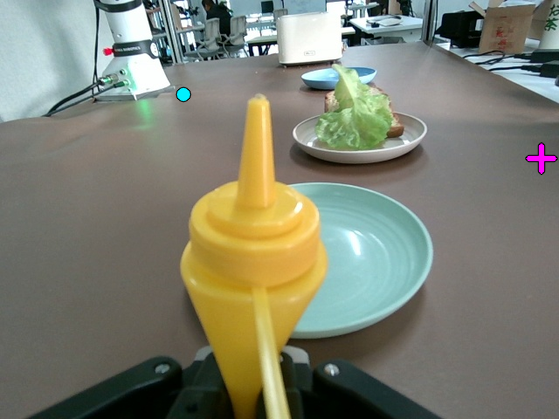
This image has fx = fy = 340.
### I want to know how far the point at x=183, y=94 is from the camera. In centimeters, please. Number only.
101

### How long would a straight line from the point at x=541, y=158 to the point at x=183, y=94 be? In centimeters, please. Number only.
90

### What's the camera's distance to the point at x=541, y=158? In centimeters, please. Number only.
43

